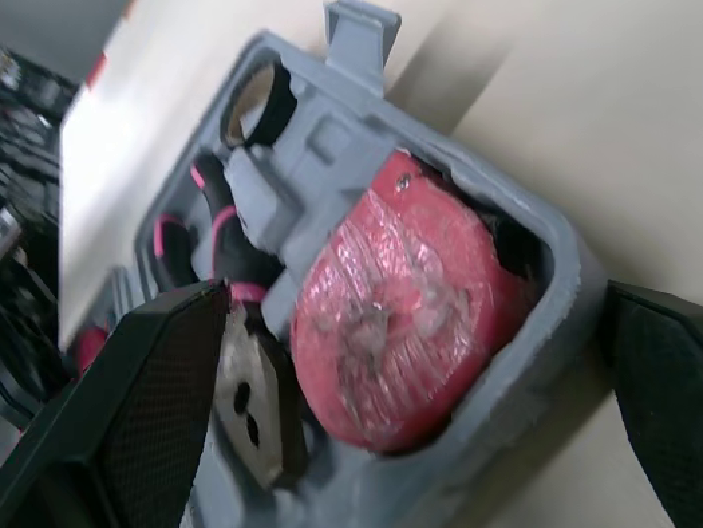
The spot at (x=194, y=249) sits 22.9cm from the camera.
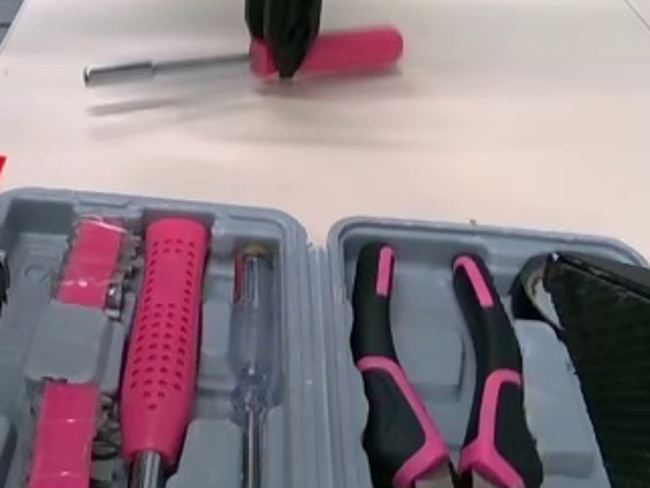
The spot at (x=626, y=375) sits 9.0cm from the camera.
